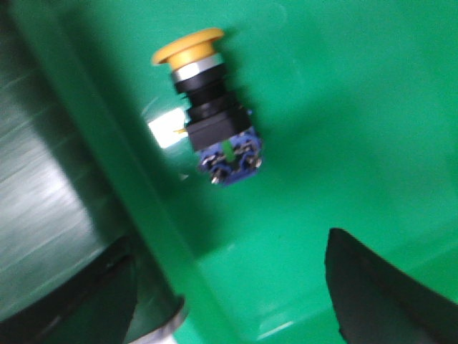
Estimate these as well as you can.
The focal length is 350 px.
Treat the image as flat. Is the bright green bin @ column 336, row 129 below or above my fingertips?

The bright green bin @ column 336, row 129 appears above the fingertips in the image.

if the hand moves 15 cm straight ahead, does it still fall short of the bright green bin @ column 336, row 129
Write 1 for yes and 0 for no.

0

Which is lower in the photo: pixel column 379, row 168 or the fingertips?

In the photo, the fingertips appear lower than pixel column 379, row 168.

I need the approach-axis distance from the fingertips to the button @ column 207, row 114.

Looks like 82 mm.

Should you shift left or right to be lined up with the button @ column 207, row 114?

For the button @ column 207, row 114, it's left.

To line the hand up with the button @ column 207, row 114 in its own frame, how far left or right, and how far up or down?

Shift 12 mm left and 31 mm up.

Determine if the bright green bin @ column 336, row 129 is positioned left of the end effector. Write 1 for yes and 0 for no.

0

